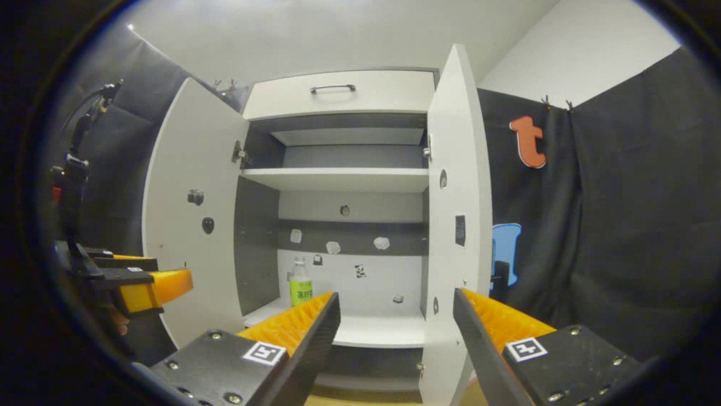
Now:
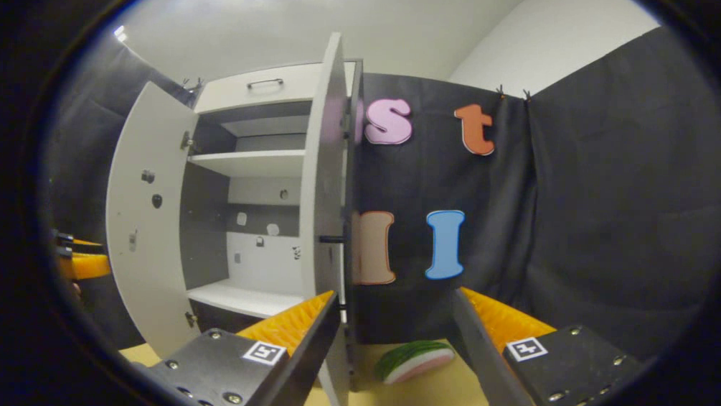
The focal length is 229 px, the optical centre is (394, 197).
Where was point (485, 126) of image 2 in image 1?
[537, 139]
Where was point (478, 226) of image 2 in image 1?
[533, 238]
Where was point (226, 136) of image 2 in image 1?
[275, 145]
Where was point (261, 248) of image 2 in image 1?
[319, 266]
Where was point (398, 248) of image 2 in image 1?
hidden
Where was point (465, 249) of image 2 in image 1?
[521, 260]
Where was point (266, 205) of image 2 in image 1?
[324, 222]
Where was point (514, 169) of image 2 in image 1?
[563, 181]
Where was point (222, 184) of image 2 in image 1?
[271, 198]
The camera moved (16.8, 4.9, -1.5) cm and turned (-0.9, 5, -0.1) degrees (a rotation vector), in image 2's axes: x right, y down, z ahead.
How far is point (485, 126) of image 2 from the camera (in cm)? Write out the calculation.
In image 1: (537, 139)
Lens distortion: too large to triangulate
Depth by eye ~ 98.0 cm
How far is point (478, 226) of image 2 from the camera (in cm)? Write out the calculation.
In image 1: (533, 238)
Lens distortion: too large to triangulate
Depth by eye ~ 93.1 cm
